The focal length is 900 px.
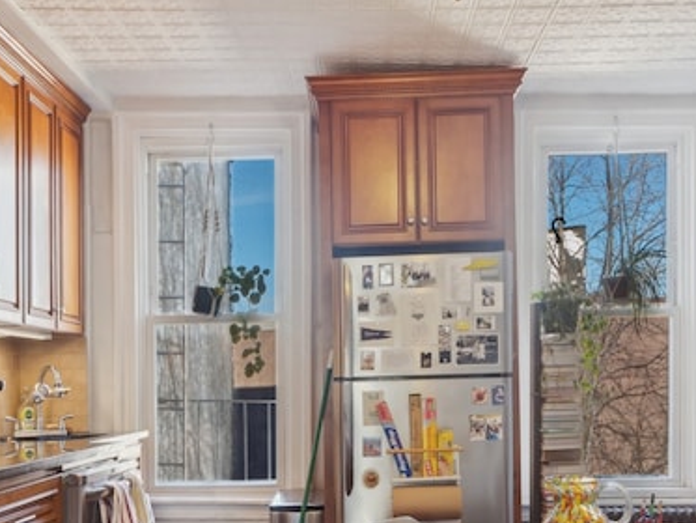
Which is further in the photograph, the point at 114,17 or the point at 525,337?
the point at 525,337

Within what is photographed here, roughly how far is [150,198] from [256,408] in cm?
121

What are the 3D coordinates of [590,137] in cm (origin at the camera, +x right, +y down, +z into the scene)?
(123, -63, 458)

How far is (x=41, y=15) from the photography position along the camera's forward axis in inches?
141

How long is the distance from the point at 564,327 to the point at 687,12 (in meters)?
1.47

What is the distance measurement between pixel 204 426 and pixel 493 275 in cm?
178

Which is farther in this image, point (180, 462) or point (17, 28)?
point (180, 462)

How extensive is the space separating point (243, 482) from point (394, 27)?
237 cm

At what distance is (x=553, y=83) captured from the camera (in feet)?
14.4

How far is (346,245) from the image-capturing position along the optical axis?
13.1ft

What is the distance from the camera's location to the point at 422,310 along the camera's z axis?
3.75m

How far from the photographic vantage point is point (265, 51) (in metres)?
3.95

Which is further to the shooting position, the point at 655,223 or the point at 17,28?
the point at 655,223

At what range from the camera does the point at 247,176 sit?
15.6 ft

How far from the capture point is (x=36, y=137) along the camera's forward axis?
12.9 feet

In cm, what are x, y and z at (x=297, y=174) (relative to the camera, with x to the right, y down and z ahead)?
(-25, -44, 461)

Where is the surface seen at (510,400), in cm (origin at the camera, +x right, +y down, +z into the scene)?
(68, 58, 373)

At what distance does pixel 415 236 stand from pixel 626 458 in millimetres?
1631

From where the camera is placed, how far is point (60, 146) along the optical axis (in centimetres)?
426

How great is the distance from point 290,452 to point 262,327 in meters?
0.65

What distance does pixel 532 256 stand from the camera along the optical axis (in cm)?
450
